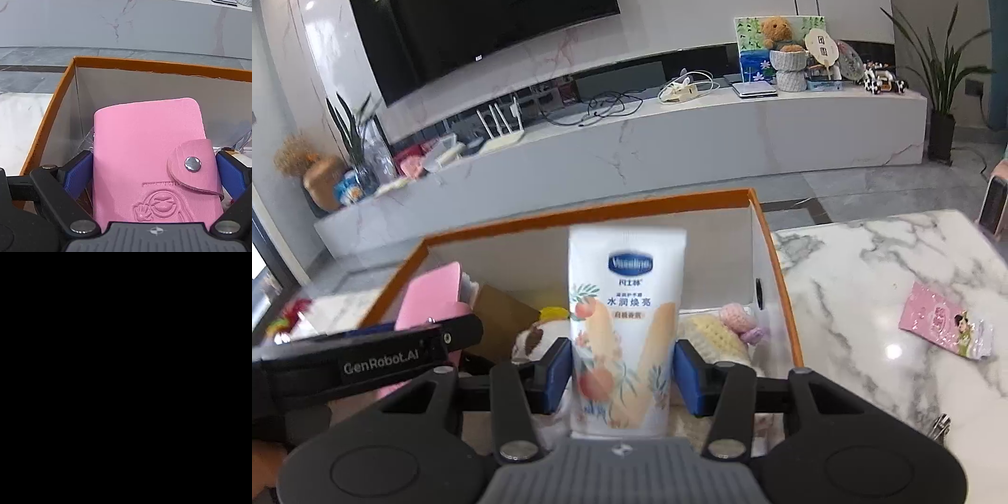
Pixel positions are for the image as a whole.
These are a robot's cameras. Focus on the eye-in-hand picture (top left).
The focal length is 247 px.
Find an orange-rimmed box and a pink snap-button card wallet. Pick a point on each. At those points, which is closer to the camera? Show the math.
Orange-rimmed box: pixel (188, 67), depth ≈ 22.2 cm
Pink snap-button card wallet: pixel (151, 160), depth ≈ 11.5 cm
Compare the depths: 11.5 < 22.2
Answer: pink snap-button card wallet
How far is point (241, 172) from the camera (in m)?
0.097
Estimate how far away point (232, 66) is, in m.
1.286
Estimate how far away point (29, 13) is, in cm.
112.1
